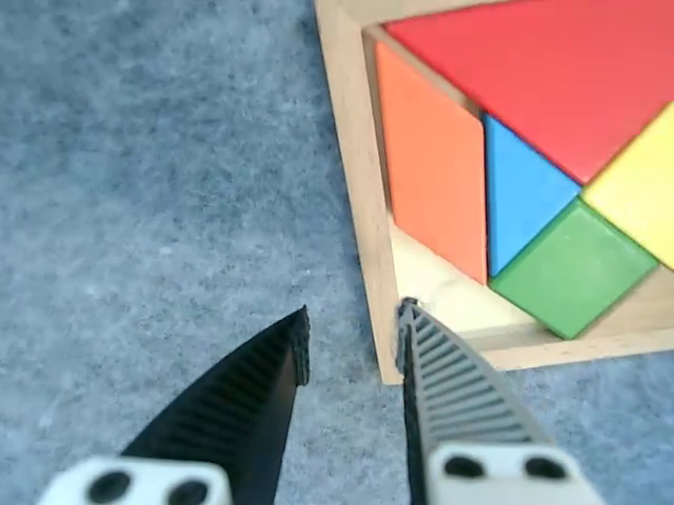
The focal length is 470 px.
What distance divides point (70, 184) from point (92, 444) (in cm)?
10.7

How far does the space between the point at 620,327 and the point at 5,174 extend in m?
0.191

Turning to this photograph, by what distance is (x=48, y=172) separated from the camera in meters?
0.139

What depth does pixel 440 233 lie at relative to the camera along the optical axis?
13.6cm

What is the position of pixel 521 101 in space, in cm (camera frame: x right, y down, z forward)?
(4.6, -3.8, 11.9)

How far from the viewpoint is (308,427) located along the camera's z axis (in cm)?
18.1

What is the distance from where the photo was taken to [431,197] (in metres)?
0.131

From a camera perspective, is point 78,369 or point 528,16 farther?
point 78,369

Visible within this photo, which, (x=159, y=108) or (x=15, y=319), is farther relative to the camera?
(x=15, y=319)

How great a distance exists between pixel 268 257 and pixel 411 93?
6.6 cm

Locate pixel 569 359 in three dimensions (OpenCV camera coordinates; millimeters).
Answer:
(75, 35, 155)

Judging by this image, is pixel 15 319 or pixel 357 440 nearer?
pixel 15 319

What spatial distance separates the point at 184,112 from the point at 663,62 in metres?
0.122

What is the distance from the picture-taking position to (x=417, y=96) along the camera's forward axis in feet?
0.392

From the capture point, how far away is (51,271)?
0.504 feet

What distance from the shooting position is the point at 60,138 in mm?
135

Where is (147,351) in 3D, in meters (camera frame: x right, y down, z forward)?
(-0.066, 0.035, 0.167)

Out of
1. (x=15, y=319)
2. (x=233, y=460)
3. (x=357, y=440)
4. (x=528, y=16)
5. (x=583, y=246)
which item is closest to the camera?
(x=233, y=460)

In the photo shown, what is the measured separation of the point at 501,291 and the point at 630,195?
0.140 feet

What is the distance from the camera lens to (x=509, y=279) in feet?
0.461

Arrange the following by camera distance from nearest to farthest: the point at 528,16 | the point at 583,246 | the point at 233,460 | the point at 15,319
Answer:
the point at 233,460, the point at 528,16, the point at 583,246, the point at 15,319

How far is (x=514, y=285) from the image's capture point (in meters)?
0.141

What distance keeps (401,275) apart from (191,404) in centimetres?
7.9
